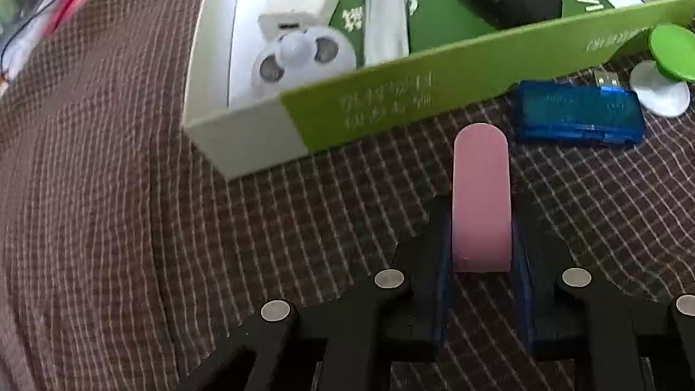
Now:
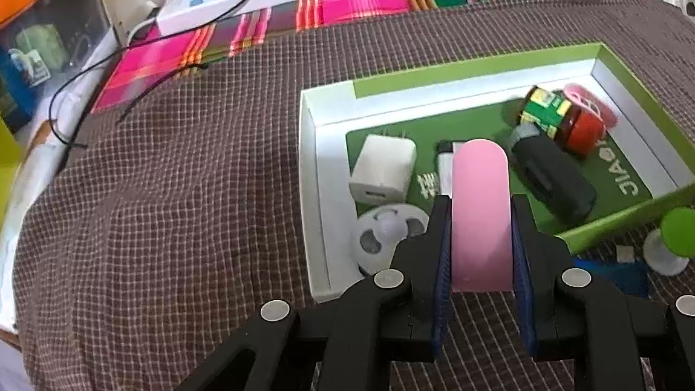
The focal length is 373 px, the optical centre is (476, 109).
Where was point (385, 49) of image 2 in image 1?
out of view
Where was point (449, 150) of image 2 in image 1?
out of view
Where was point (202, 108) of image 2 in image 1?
[132, 1]
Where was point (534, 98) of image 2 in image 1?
out of view
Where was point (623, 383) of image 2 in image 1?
on the gripper
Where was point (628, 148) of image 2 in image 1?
out of view
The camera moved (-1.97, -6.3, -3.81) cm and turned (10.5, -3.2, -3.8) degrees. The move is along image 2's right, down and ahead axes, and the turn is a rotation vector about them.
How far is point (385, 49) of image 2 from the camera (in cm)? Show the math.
Same point in image 1: out of view, so can't triangulate
Estimated depth ~ 33.0 cm
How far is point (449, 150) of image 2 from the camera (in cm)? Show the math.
Same point in image 1: out of view, so can't triangulate
Estimated depth ~ 23.6 cm
